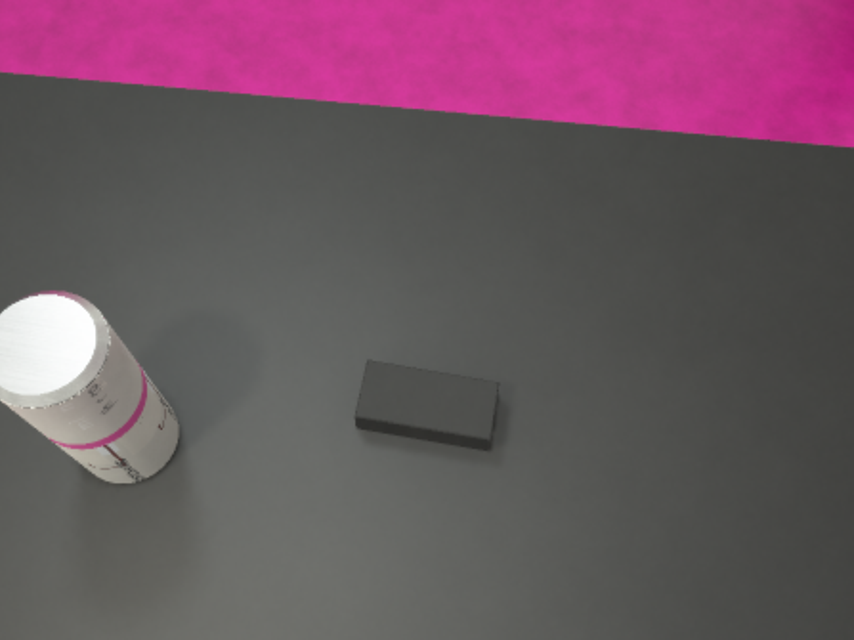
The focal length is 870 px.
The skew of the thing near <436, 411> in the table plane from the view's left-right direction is 10 deg.
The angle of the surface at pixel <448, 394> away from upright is 90 deg.
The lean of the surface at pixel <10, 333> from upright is 90 deg.
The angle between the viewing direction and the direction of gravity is 25 deg.
